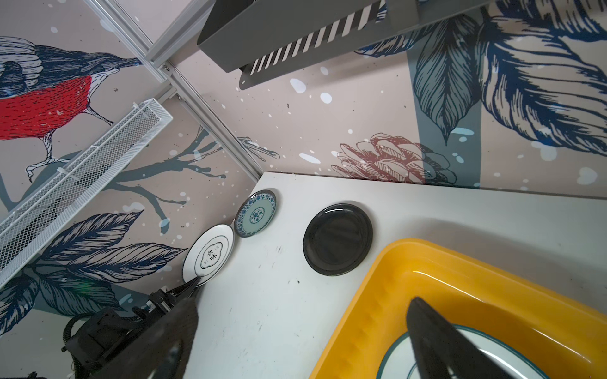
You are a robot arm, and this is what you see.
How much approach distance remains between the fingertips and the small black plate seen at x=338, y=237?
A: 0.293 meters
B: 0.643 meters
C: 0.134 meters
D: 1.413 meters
A
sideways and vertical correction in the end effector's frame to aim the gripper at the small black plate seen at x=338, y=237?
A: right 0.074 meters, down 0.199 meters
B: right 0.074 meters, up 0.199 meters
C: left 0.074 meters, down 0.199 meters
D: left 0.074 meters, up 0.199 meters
A
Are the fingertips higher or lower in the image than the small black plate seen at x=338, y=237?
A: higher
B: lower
B
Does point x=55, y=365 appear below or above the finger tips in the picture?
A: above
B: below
B
